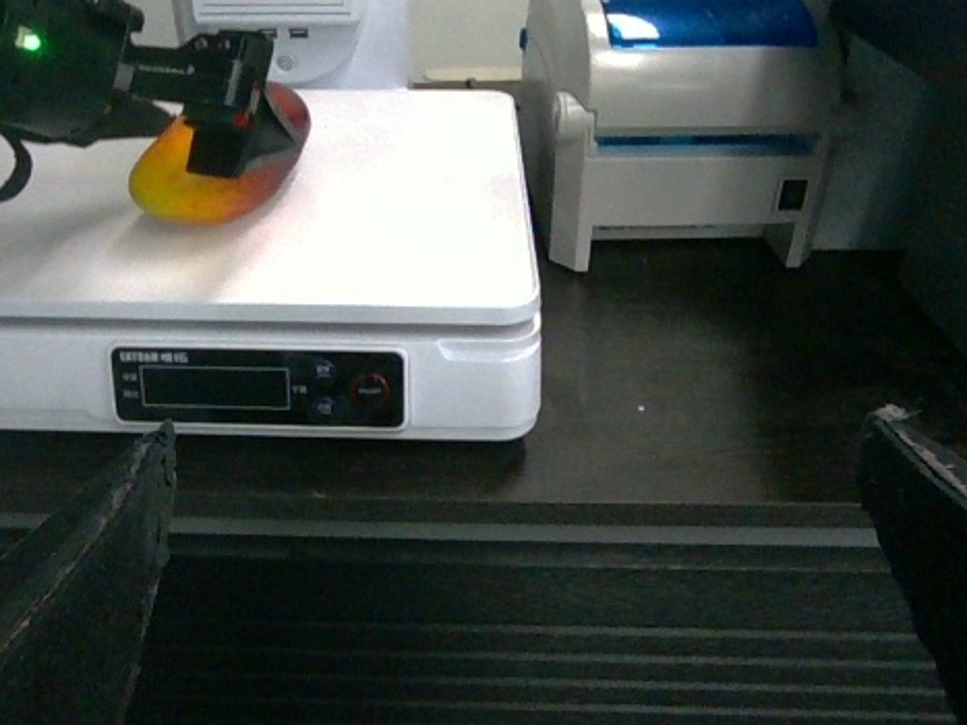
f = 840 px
The gripper's remaining advance to be level with the mango at (191, 201) is 28.0 cm.
To center on the mango at (191, 201), the arm must translate left.
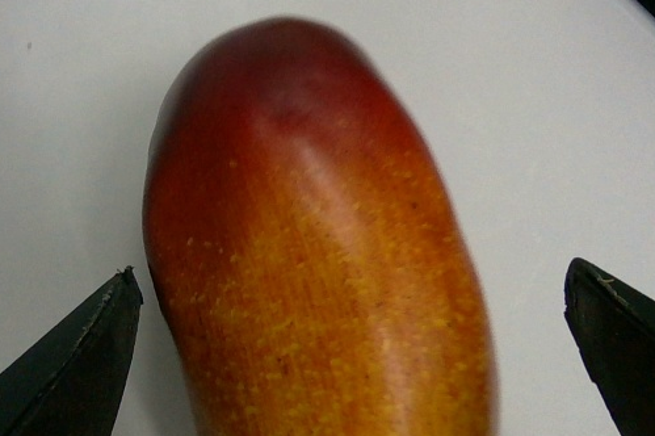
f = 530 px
The gripper's remaining advance to be level with the scale at (15, 83) is 8.2 cm.
To center on the scale at (15, 83), the arm must translate left.
